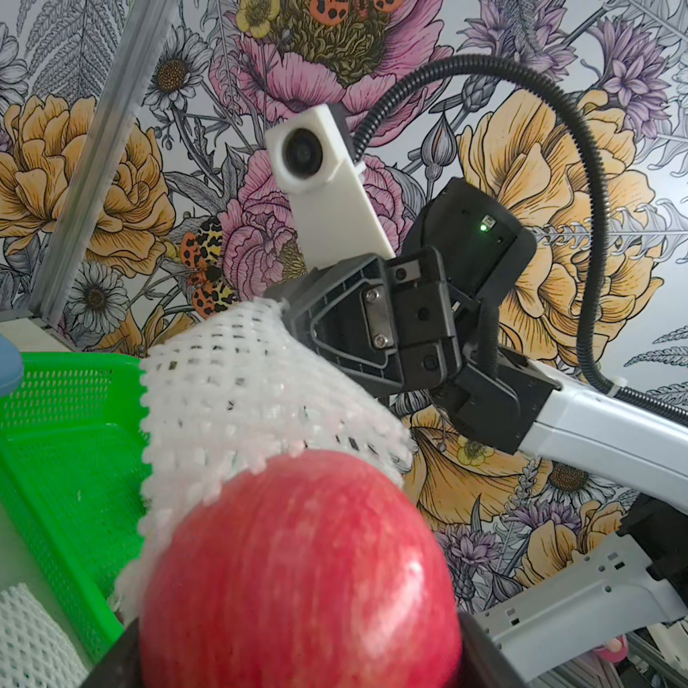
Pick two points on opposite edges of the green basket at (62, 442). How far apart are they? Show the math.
Actual size ≈ 28.7 cm
Edges: (63, 353), (63, 609)
Apparent size = 609 - 353 = 256 px
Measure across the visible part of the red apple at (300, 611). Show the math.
Actual size ≈ 5.8 cm
Edges: (151, 579), (460, 647)
Apparent size = √((460 - 151)² + (647 - 579)²) = 316 px
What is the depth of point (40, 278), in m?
0.794
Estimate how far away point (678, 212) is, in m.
0.585
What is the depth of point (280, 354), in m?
0.147
